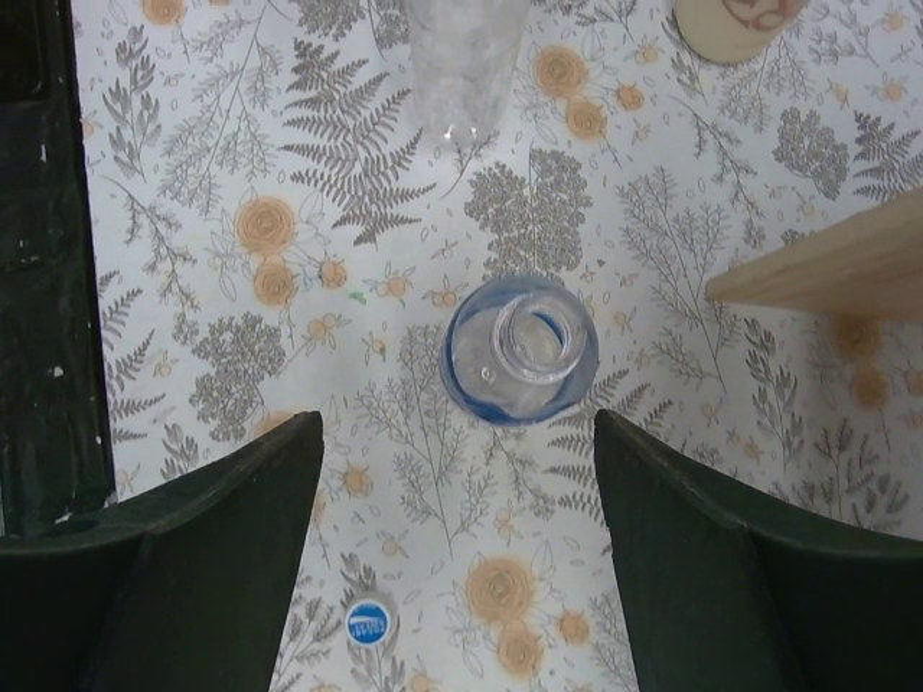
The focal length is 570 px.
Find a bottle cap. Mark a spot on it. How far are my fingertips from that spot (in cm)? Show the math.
Where the fingertips would meet: pixel (456, 425), depth ~ 14.9 cm
Bottle cap: pixel (369, 619), depth ~ 35.0 cm
Forward = object depth - fingertip depth = 35.0 - 14.9 = 20.1 cm
Right of the fingertips ~ -5.6 cm
Down from the fingertips ~ 14.7 cm
Total distance = sqrt(forward**2 + right**2 + down**2) = sqrt(20.1**2 + (-5.6)**2 + 14.7**2) = 25.5 cm
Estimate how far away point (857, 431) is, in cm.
40.1
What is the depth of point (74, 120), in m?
0.385
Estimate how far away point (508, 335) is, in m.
0.193
